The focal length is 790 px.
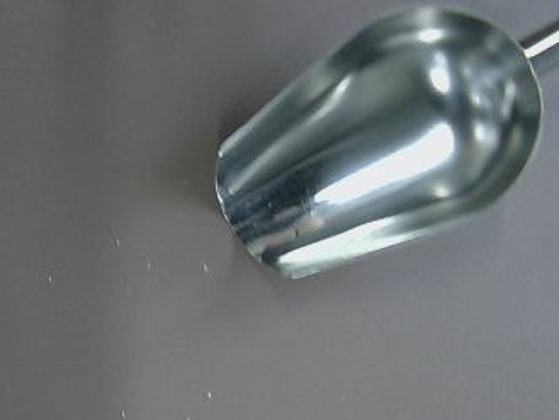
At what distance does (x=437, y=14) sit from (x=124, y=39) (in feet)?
0.47

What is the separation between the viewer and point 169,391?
37.9 centimetres

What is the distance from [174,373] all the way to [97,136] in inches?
4.75

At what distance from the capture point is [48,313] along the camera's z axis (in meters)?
0.37

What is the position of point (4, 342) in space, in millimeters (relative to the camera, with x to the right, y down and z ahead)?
(-134, 64, 373)

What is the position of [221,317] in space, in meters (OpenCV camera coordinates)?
(-0.028, 0.052, 0.381)

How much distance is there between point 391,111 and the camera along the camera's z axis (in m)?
0.35

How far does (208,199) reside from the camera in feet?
1.24

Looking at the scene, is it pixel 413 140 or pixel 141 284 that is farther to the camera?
pixel 141 284

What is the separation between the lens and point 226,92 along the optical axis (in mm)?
378

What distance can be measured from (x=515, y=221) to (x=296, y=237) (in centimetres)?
11.0

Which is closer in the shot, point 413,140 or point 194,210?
point 413,140

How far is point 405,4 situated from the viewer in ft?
1.25

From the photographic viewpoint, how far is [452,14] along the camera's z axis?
0.35 metres

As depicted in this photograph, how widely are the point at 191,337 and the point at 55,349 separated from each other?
6.7cm

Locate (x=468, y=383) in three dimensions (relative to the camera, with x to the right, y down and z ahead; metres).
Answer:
(0.093, 0.086, 0.390)

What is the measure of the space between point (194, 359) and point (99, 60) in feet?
0.50

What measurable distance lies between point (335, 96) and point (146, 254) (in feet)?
0.38

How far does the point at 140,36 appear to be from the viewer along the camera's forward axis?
14.80 inches

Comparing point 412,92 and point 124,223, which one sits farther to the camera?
point 124,223

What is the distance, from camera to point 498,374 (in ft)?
1.28
